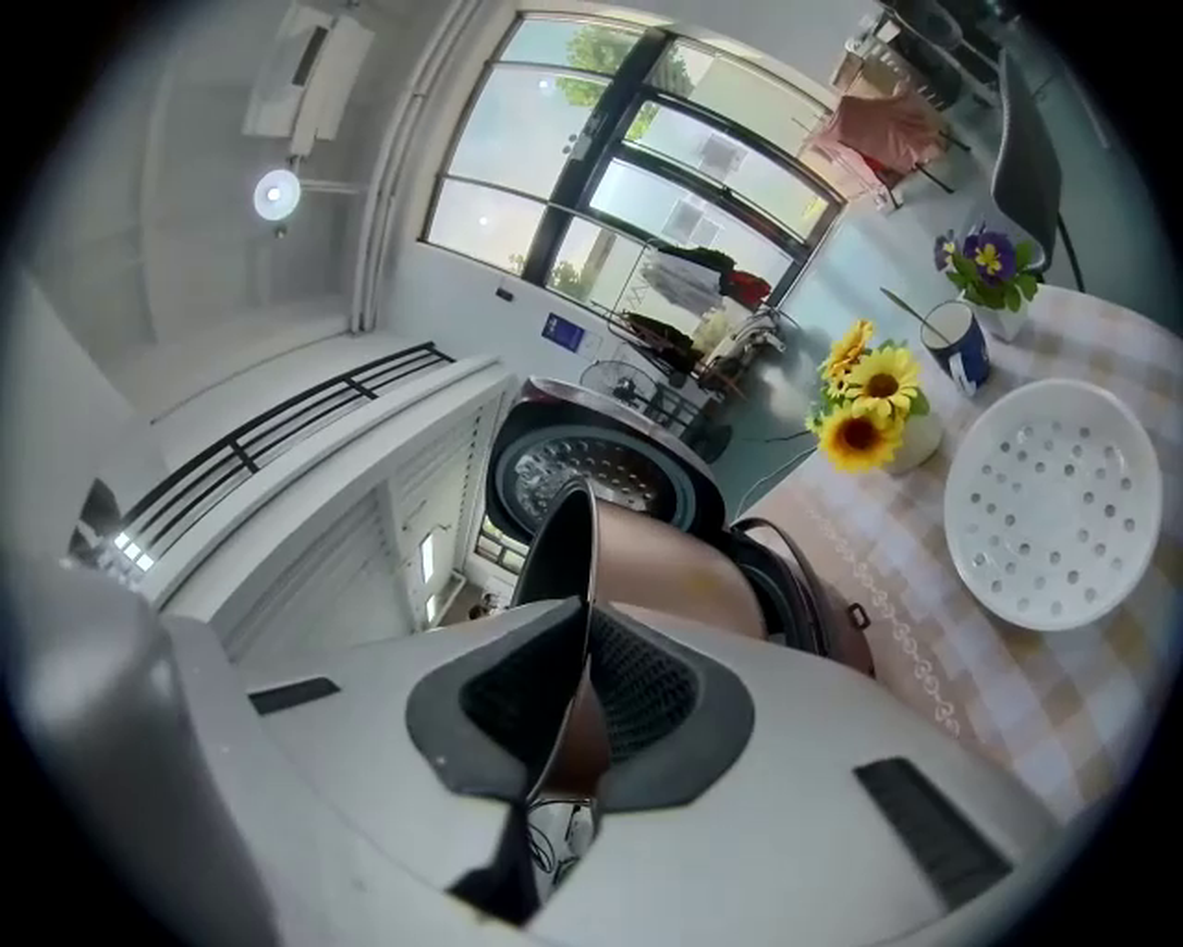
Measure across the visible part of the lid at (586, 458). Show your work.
Actual size ≈ 21.0 cm
Endpoints: (491, 461), (697, 455)
Apparent size = √((697 - 491)² + (461 - 455)²) = 206 px
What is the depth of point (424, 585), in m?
3.979
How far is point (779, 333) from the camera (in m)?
2.099
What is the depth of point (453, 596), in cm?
584.6
